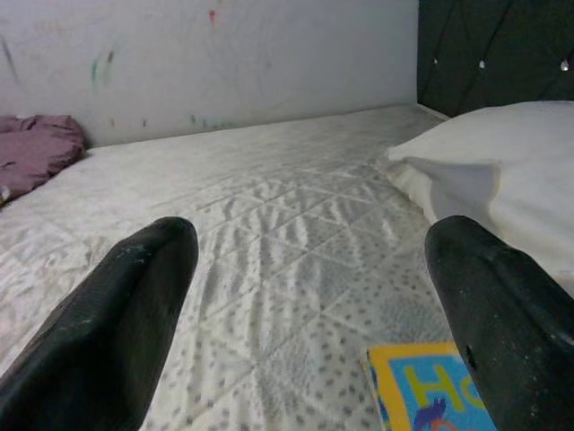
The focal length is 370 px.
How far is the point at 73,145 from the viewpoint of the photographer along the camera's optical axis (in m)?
1.222

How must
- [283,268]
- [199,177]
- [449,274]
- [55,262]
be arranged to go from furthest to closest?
[199,177] → [55,262] → [283,268] → [449,274]

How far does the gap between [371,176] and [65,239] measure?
61.7 cm

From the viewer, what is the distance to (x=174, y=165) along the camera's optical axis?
103.1 cm

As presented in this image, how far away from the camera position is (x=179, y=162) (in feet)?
3.450

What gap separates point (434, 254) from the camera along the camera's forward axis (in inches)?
3.87

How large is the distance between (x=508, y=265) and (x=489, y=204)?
34.6 centimetres

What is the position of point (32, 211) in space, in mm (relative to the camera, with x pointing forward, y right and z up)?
(855, -597, 5)

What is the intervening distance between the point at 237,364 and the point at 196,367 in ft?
0.136

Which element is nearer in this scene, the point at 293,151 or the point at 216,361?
the point at 216,361

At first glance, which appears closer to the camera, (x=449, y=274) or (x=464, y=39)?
(x=449, y=274)

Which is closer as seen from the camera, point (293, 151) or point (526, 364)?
point (526, 364)

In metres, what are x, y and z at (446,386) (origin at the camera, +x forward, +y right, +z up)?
(0.319, 0.139, -0.152)

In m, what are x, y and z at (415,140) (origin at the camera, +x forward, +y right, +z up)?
(0.615, 0.215, 0.123)

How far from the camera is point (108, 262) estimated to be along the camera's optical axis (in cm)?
7.1

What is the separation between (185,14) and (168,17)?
5.9 cm

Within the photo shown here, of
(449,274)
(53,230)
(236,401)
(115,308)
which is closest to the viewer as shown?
(115,308)

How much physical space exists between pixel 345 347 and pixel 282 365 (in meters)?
0.067

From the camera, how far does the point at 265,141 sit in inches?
44.82

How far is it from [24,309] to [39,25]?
3.806ft

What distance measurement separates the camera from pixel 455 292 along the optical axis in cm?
8.6

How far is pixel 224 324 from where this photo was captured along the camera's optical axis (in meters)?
0.422

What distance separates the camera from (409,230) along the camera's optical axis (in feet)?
1.857
